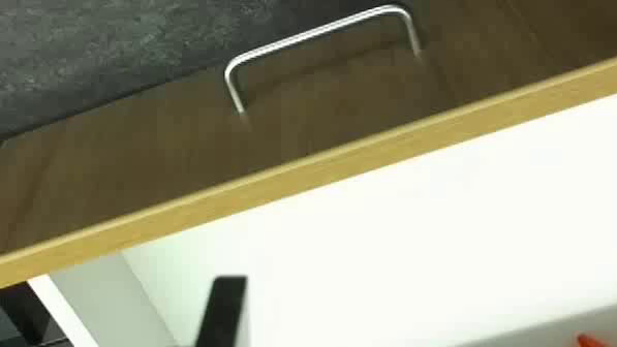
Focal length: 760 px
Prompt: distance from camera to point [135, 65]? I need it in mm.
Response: 1230 millimetres.

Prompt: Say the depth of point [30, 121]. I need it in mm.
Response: 1280 millimetres.

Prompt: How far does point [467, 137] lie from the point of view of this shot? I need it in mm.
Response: 360 millimetres.

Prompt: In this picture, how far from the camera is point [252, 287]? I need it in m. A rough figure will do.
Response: 0.56 metres.

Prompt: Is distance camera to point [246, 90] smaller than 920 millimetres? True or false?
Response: True.

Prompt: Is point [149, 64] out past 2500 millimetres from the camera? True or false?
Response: False.

